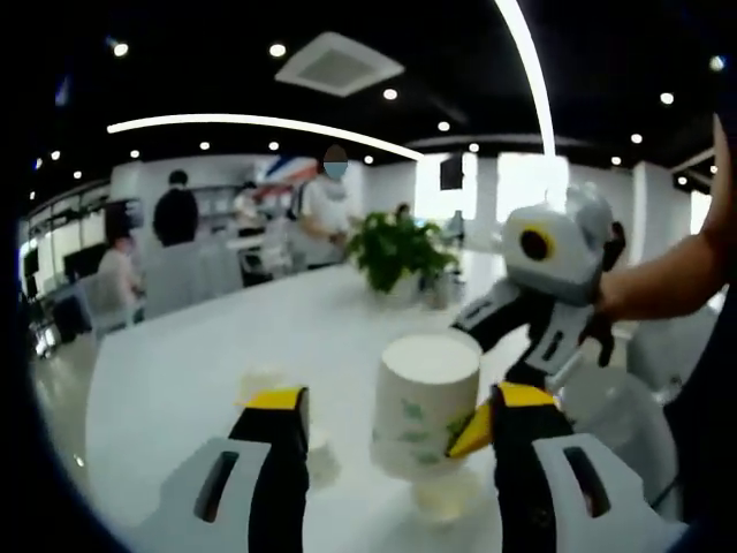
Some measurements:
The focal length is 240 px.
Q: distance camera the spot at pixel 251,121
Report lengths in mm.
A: About 2478 millimeters.
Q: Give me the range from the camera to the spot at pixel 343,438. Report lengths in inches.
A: 12.5 inches, roughly.
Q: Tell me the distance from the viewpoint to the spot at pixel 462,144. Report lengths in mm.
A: I'd say 4641 millimeters.
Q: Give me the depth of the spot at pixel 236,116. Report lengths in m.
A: Depth: 2.225 meters.
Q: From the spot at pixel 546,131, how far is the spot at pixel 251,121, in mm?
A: About 4303 millimeters apart.
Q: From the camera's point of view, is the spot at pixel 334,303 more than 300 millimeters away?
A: yes
